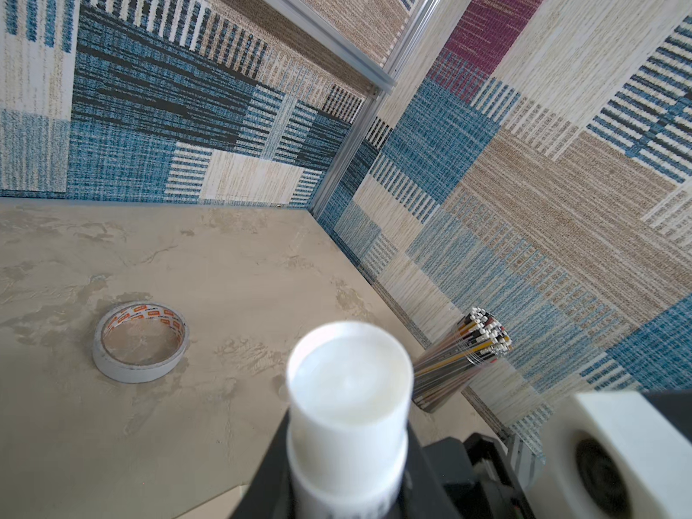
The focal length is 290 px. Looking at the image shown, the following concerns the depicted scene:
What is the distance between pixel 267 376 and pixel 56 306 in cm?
25.5

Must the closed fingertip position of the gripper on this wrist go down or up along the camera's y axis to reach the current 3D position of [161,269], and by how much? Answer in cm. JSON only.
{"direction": "up", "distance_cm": 3.5}

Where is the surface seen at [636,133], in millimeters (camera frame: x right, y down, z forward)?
(482, -195, 474)

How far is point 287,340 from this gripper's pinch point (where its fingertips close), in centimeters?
39.9

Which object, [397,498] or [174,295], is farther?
[174,295]

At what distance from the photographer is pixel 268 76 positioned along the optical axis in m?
0.544

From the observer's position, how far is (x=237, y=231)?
1.971 ft

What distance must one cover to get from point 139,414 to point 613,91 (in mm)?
808

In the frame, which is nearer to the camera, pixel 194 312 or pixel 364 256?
pixel 194 312

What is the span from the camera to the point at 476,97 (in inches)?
24.11

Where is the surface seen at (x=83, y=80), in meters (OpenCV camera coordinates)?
(-0.353, -0.226, 0.383)

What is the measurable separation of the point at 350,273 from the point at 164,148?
17.79 inches

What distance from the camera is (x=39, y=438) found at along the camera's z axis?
0.837ft

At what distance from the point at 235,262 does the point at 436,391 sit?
1.379 ft

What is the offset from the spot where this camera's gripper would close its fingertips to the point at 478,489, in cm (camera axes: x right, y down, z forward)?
(6.0, 4.8, 3.7)

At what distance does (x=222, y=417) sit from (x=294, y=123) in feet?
1.836

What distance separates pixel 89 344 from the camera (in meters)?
0.323

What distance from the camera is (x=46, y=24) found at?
330 mm

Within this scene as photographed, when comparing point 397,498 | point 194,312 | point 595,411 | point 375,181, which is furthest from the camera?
point 375,181

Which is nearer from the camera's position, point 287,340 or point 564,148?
point 287,340

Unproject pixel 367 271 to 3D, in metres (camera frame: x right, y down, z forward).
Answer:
(0.060, 0.031, 0.826)

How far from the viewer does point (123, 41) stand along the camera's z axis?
38.3 centimetres

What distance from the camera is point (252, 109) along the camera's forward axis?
568 mm

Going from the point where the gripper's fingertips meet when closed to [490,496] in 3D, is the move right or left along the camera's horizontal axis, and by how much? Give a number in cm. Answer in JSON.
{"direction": "right", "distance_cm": 6.4}

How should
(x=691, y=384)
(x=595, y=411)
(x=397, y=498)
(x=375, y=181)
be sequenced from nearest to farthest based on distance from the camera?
(x=397, y=498) → (x=595, y=411) → (x=691, y=384) → (x=375, y=181)

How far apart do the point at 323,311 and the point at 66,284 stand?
374 millimetres

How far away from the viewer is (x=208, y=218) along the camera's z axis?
58.0 centimetres
